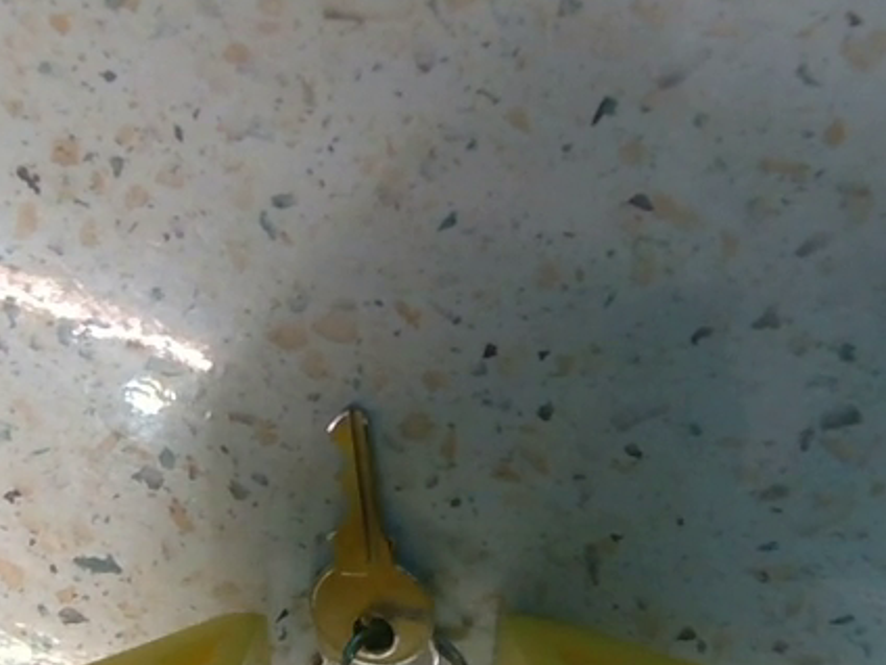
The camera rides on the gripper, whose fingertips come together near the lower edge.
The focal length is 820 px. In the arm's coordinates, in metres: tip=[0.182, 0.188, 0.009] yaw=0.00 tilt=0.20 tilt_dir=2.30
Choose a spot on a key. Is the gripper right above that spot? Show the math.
Key: pixel (360, 509)
Spot straight below the gripper: (383, 653)
Offset right in the image ≈ -0.003 m
Offset up in the image ≈ 0.018 m
Image right, in the arm's axes = (cos(yaw), sin(yaw)) = (cos(0.00), sin(0.00)) = (1.000, 0.000)
Image up, in the arm's axes = (-sin(yaw), cos(yaw)) = (0.000, 1.000)
Move = offset right × image right + offset up × image up = -0.003 × (1.000, 0.000) + 0.018 × (0.000, 1.000) = (-0.003, 0.018) m
New position = tip + move = (0.182, 0.188) + (-0.003, 0.018) = (0.179, 0.206) m
Length of the move = √((-0.003)² + 0.018²) = 0.018 m
Lined up (within 0.02 m)? 0.018 < 0.02, so yes
